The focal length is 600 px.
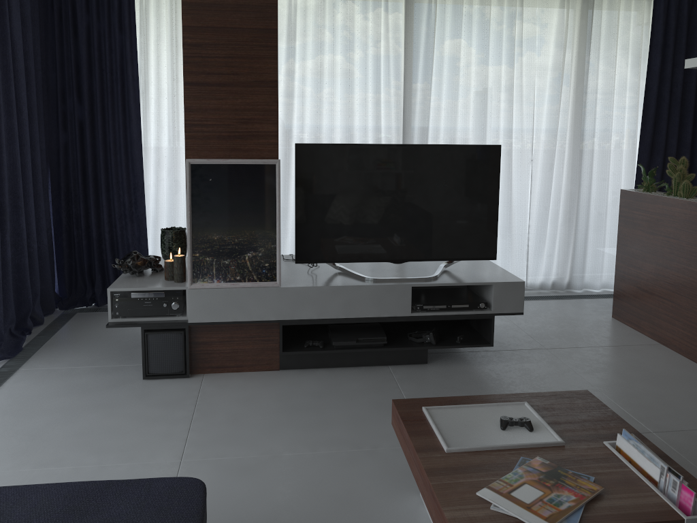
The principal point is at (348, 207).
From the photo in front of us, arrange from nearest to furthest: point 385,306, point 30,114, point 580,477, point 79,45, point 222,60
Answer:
point 580,477 < point 222,60 < point 385,306 < point 30,114 < point 79,45

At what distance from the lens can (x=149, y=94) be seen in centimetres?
459

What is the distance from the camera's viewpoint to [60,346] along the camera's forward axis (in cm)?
378

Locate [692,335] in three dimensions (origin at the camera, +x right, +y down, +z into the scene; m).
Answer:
(2.08, 0.77, 3.64)

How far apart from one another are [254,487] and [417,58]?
3.49 m

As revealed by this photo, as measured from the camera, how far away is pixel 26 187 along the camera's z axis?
397cm

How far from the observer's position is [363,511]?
2172mm

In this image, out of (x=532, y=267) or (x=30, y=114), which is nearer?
(x=30, y=114)

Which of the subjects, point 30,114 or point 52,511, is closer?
point 52,511

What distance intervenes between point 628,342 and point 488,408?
2170 millimetres

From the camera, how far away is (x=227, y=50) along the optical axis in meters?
3.18

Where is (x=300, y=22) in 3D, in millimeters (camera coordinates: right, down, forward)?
(-374, -1448, 4689)

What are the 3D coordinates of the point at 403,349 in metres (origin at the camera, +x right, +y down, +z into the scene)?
(0.32, 0.82, 3.46)

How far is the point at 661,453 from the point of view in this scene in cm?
194

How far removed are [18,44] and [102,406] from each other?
237cm

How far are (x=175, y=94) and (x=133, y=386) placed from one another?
2278 mm

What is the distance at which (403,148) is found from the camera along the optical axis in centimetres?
352

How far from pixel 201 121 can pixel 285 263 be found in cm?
114

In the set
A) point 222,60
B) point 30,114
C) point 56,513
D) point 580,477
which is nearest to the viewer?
point 56,513

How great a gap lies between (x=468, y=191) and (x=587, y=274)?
2252mm

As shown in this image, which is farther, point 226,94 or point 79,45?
point 79,45

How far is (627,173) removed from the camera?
16.9ft

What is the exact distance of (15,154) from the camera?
3.78 metres
